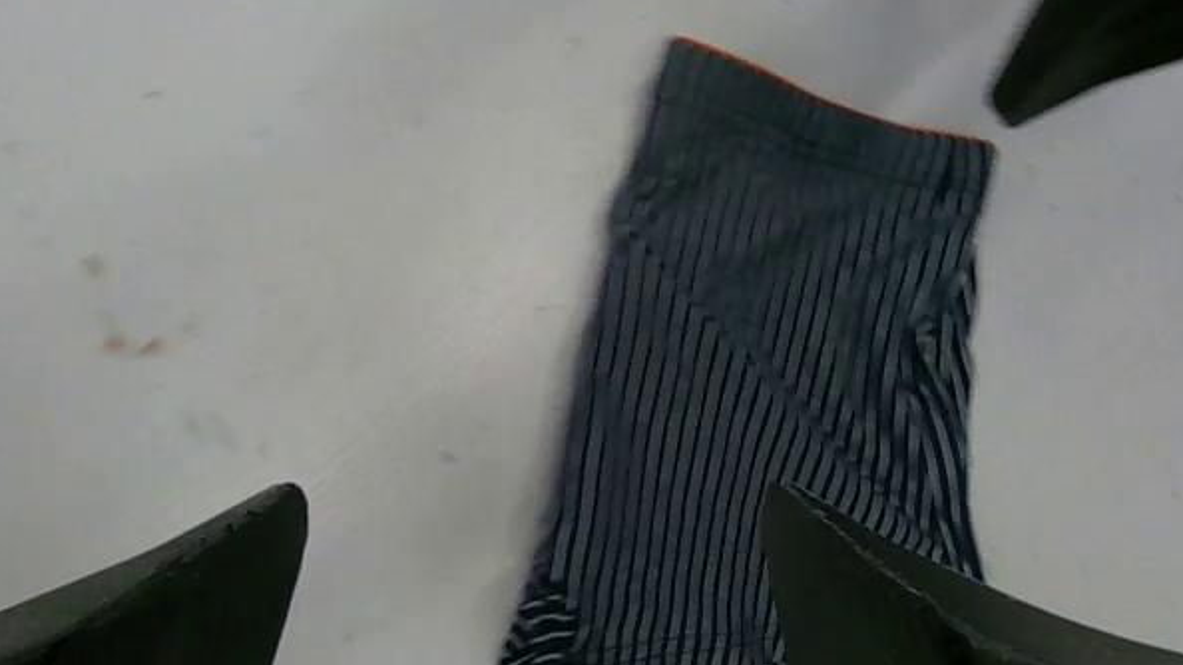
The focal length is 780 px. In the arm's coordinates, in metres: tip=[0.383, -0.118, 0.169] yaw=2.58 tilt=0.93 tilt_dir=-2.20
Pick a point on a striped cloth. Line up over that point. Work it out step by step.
Striped cloth: at (775, 337)
Going straight down, the gripper lands at: (513, 464)
Offset right in the picture ≈ 0.105 m
Offset up in the picture ≈ 0.052 m
Picture right, in the arm's axes = (cos(yaw), sin(yaw)) = (cos(2.58), sin(2.58)) = (-0.846, 0.533)
Picture up, in the arm's axes = (-sin(yaw), cos(yaw)) = (-0.533, -0.846)
Move = offset right · picture right + offset up · picture up = 0.105 · (-0.846, 0.533) + 0.052 · (-0.533, -0.846) = (-0.117, 0.012) m
Goal = tip + move = (0.383, -0.118) + (-0.117, 0.012) = (0.266, -0.106) m
Distance to move = √((-0.117)² + 0.012²) = 0.118 m
Already lined up (within 0.02 m)? 0.118 ≥ 0.02, so no
